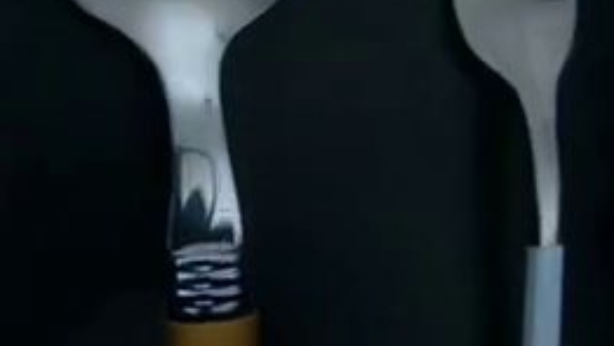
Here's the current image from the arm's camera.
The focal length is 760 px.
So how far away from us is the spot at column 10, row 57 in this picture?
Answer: About 9.8 cm.
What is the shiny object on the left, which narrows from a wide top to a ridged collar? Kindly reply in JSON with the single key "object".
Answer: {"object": "metal utensil"}
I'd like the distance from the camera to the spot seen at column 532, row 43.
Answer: About 12.2 cm.
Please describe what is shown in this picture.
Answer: The picture shows the lower portions of two shiny metal utensils against a dark background, the left one with a ridged collar above an orange-yellow handle and the right one with a pale blue-grey handle, while their upper ends are cut off by the top of the frame.
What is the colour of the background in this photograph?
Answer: Black or very dark
